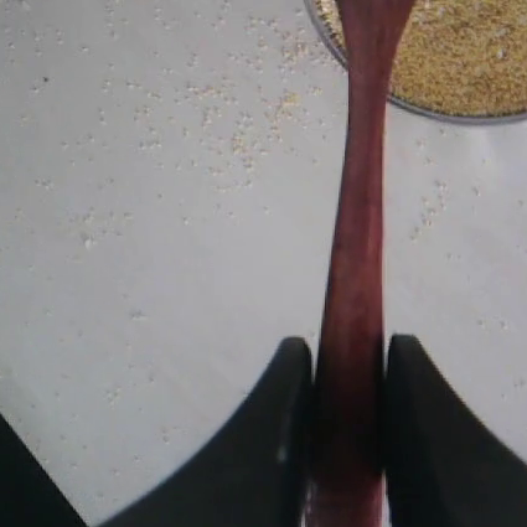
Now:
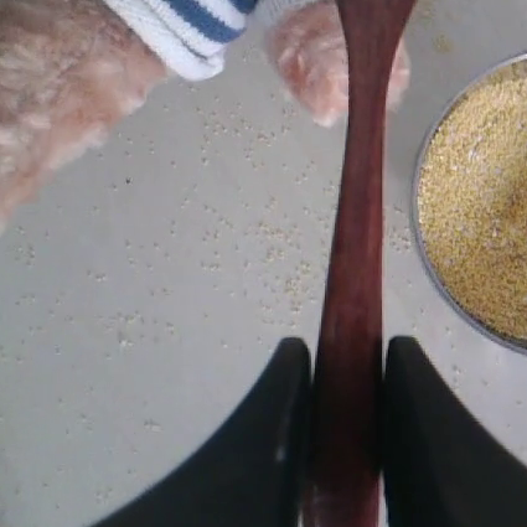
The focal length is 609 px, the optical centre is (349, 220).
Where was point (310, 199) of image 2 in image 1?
[233, 40]
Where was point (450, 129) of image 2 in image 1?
out of view
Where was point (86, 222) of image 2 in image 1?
[19, 132]
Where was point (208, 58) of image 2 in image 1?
out of view
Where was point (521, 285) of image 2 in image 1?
[471, 56]
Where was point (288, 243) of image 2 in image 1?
[222, 97]
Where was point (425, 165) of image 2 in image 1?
out of view
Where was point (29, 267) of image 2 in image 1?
out of view
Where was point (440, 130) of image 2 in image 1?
out of view
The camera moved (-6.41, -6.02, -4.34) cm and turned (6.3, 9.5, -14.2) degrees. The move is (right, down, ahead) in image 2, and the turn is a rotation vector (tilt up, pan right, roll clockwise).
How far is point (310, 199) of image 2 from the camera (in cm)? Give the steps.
Match in image 1: (233, 40)
Lens distortion: small
With the camera's turn undone = (233, 40) rotated by (-6.3, -9.5, 14.2) degrees = (171, 69)
Parallax in x = 171 - 310 = -139 px
Pixels from centre = 171 - 349 = -178 px
Depth = (focal length × move right - pixels from centre × move ahead) / parallax = (609 × (-6.41) - (-178) × (-4.34)) / (-139) = (-3903.69 - 772.52) / (-139) = -4676.21 / (-139) = 33.6 cm
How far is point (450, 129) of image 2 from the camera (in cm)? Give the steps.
Match in image 1: out of view, so can't triangulate
Estimated depth ≈ 29.0 cm
